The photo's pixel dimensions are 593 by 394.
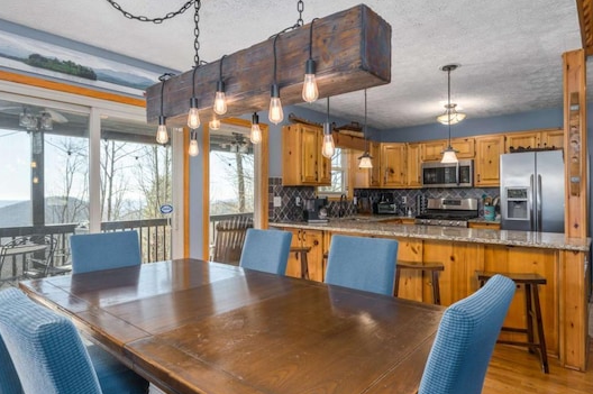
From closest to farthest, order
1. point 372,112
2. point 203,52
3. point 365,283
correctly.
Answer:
1. point 365,283
2. point 203,52
3. point 372,112

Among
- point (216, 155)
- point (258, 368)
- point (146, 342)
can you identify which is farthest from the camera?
point (216, 155)

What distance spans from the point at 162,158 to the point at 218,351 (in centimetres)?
275

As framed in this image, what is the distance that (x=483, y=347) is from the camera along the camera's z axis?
2.85 feet

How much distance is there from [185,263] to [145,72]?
188 centimetres

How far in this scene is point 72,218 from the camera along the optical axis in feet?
9.78

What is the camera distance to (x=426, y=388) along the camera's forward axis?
822 millimetres

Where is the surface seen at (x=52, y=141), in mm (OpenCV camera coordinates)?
(-1942, -438, 2890)

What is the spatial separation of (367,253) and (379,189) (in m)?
4.56

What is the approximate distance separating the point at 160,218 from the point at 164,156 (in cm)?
61

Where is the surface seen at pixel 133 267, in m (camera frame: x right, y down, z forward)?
(-1.10, 0.48, 2.44)

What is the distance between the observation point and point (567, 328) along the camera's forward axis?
2549 millimetres

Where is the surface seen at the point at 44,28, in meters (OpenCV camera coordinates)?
(-1.86, -1.24, 2.68)

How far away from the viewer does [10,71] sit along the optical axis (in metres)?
2.59

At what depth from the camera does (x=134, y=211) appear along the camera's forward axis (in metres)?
3.33

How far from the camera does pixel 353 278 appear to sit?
2.13m

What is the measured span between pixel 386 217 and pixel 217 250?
9.23ft

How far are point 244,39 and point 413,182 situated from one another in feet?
13.2

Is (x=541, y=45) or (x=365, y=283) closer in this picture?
(x=365, y=283)

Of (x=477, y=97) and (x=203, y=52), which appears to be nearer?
(x=203, y=52)

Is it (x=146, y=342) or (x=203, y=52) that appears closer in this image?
(x=146, y=342)

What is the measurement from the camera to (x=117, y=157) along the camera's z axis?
3.24 metres

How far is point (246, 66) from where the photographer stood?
178 cm
